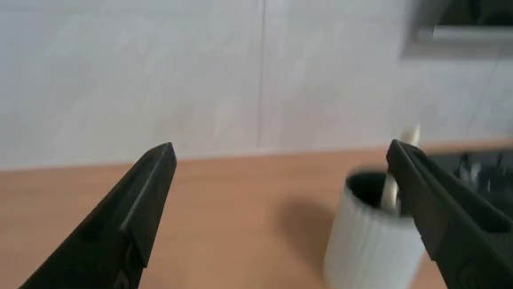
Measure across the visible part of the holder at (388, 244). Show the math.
Real size ~ 13.5 cm
Opposite edges: (331, 228), (421, 254)
Size in the image = sqrt((421 - 331)**2 + (254 - 228)**2) = 94 px
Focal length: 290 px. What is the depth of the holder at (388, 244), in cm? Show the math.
Depth = focal length * real size / size in the image = 290 * 13.5 / 94 = 41.6 cm
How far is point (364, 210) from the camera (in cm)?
40.6
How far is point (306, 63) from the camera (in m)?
0.836
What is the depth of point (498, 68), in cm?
100.7
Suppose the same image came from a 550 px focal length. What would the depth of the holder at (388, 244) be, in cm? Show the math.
Depth = focal length * real size / size in the image = 550 * 13.5 / 94 = 79.0 cm
